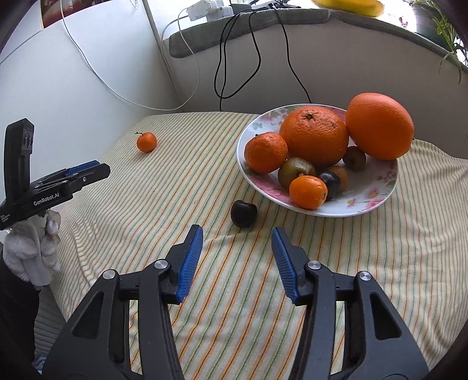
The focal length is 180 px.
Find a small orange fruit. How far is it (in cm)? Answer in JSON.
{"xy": [265, 152], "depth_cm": 14.5}
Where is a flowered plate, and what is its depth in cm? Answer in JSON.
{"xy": [371, 186], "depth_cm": 13.4}
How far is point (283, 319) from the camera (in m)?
0.100
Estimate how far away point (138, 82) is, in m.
0.384
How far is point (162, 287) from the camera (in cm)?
6.3
